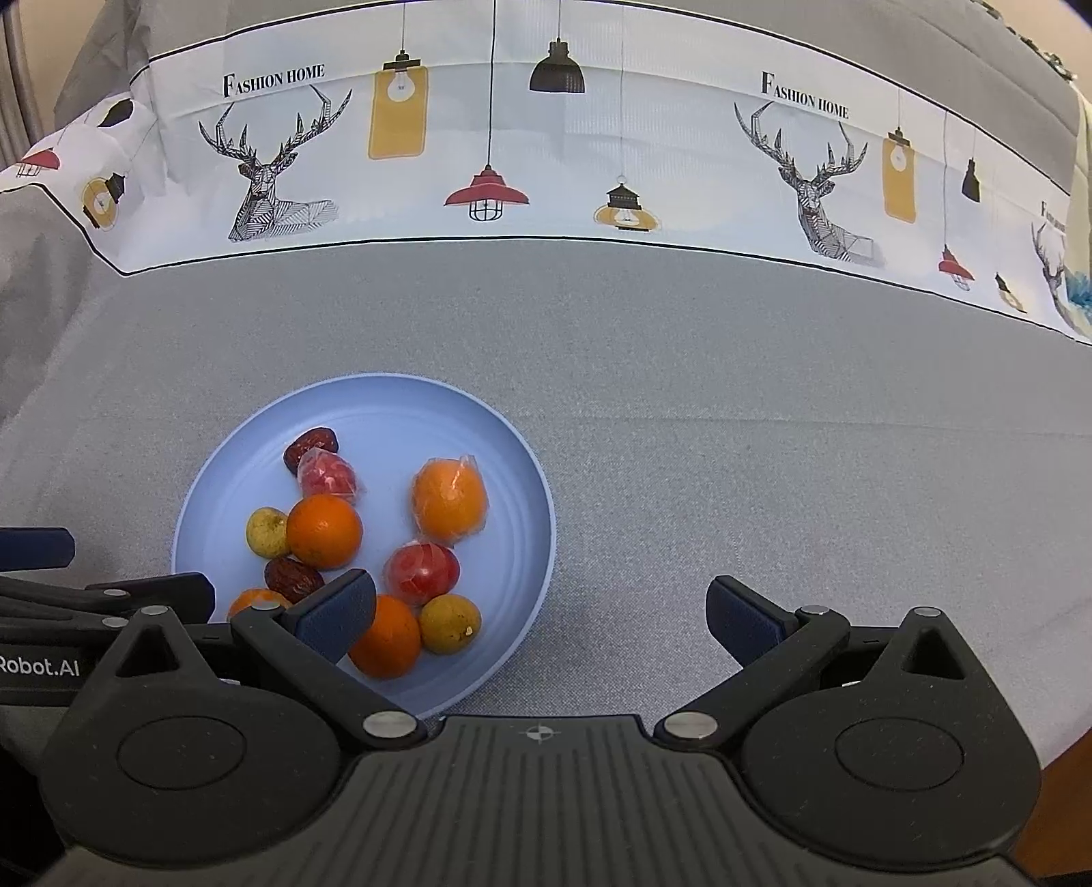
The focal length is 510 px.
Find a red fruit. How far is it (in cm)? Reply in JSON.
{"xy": [422, 571], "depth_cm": 22.1}
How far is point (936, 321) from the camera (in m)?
0.43
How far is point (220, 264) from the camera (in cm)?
40.5
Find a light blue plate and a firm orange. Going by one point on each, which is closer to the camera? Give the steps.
Light blue plate: pixel (392, 423), depth ≈ 29.0 cm
Firm orange: pixel (449, 488), depth ≈ 23.7 cm
Comparison: 23.7 < 29.0
Closer: firm orange
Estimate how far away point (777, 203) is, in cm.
48.3
